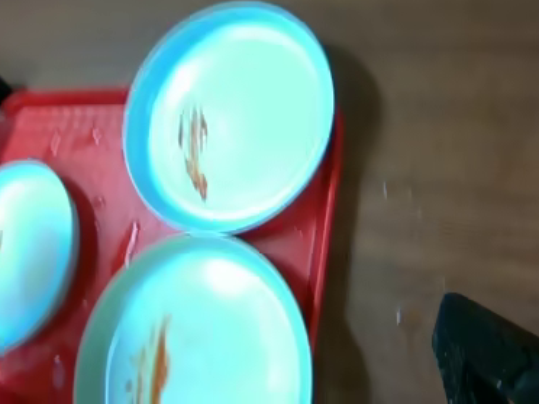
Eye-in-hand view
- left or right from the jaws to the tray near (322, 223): Right.
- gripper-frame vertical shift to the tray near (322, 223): 11 centimetres down.
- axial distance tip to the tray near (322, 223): 19 centimetres.
